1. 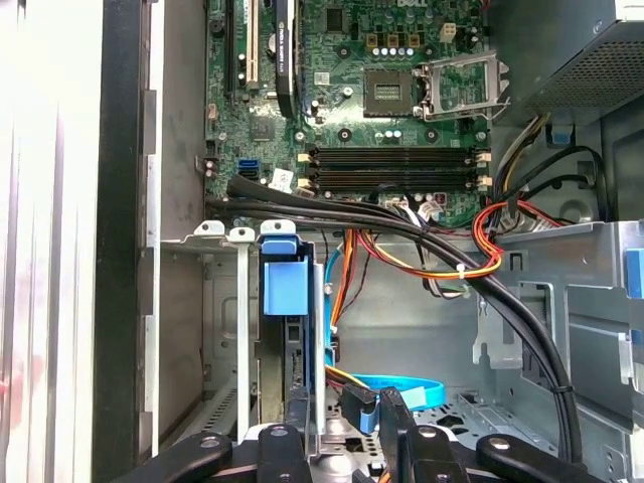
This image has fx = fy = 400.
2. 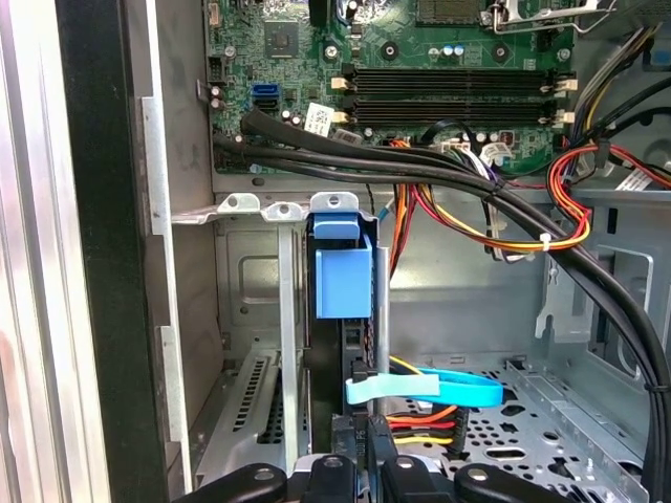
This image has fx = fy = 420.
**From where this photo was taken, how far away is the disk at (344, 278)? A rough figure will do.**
About 155 millimeters from the camera.

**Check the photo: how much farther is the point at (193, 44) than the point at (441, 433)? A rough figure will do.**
It's 74 millimeters deeper.

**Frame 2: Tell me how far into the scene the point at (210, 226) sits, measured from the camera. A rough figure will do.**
It's about 292 millimeters away.

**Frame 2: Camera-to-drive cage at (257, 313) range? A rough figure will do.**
It's roughly 312 millimeters from the lens.

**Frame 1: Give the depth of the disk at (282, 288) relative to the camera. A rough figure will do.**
The disk at (282, 288) sits about 197 millimeters away.

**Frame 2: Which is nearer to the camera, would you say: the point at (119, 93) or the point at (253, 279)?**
The closer one is the point at (119, 93).

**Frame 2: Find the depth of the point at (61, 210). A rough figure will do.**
Approximately 297 millimeters.

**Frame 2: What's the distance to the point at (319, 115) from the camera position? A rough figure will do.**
The depth is 272 millimeters.

